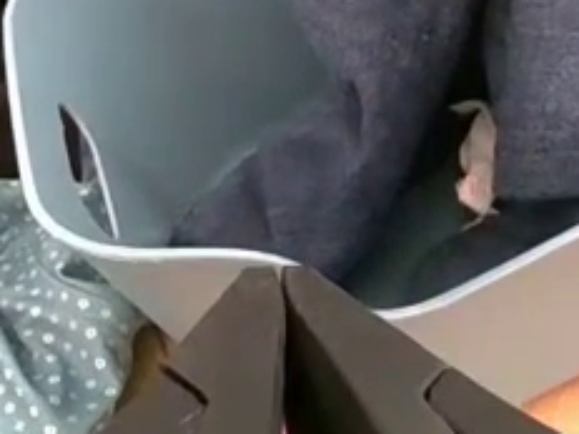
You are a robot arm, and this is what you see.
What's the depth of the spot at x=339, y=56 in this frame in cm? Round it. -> about 23cm
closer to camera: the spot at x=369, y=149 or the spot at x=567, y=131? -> the spot at x=567, y=131
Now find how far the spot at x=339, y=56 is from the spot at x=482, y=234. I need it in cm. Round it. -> about 8cm
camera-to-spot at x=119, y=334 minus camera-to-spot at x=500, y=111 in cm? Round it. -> about 5cm
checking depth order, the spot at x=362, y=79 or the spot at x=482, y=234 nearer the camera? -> the spot at x=362, y=79
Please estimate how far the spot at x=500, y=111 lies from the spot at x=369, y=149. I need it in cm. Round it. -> about 4cm
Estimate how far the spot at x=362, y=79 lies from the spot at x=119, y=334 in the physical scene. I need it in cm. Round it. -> about 12cm
